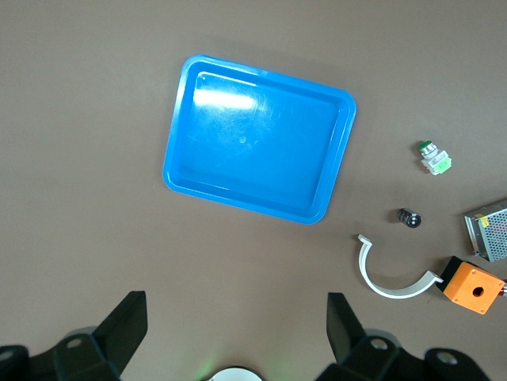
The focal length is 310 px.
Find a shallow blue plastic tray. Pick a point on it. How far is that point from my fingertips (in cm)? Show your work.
Where the fingertips would meet: pixel (236, 310), depth ≈ 16.4 cm
Shallow blue plastic tray: pixel (259, 136), depth ≈ 61.2 cm
Ahead = object depth - fingertip depth = 61.2 - 16.4 = 44.8 cm
Right of the fingertips ≈ 1.7 cm
Down from the fingertips ≈ -17.5 cm
Distance = √(ahead² + right² + down²) = √(44.8² + 1.7² + (-17.5)²) = 48.1 cm
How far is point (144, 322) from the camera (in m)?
0.153
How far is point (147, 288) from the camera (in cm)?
69.0
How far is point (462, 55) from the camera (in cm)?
56.7
